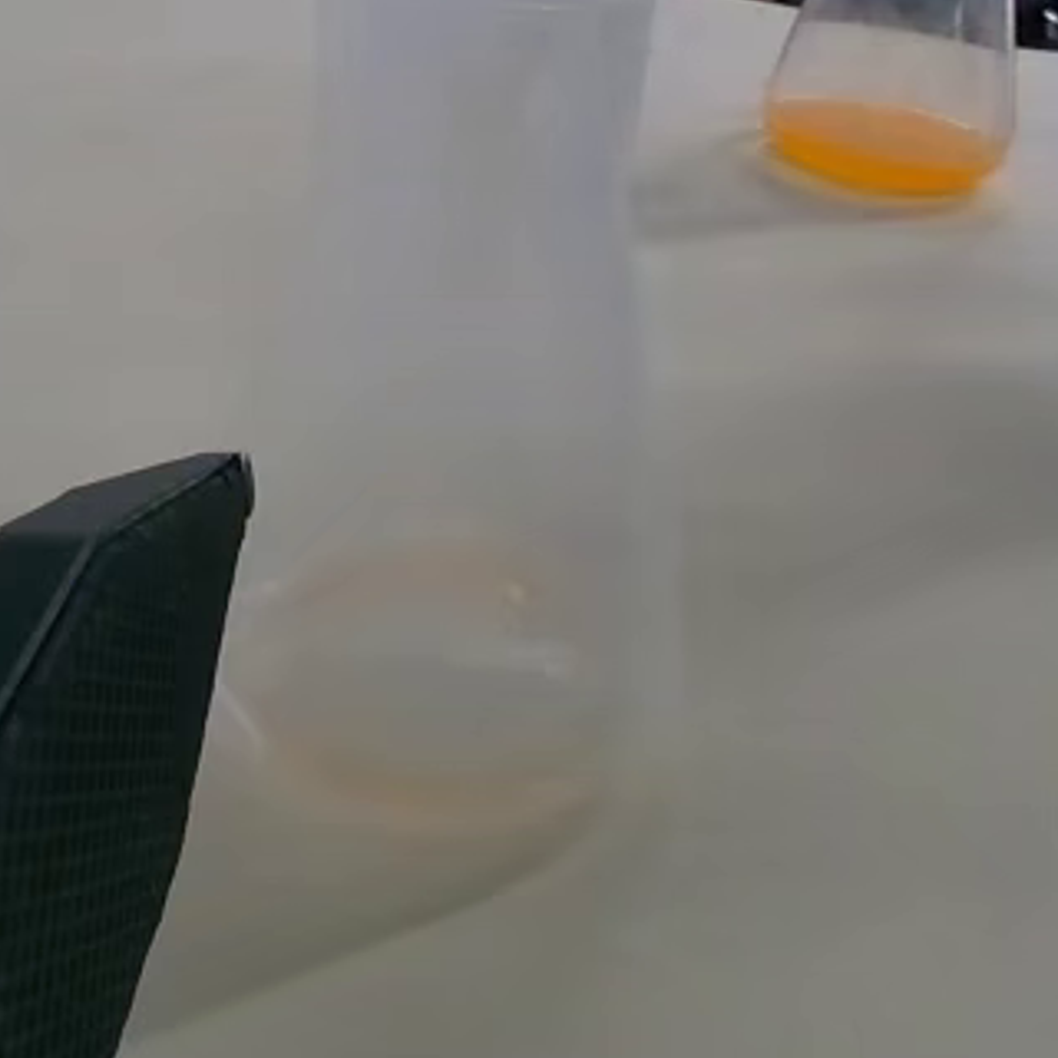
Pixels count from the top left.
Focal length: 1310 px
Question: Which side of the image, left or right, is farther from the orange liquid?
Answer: Left.

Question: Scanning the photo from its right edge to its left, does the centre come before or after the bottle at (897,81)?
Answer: After.

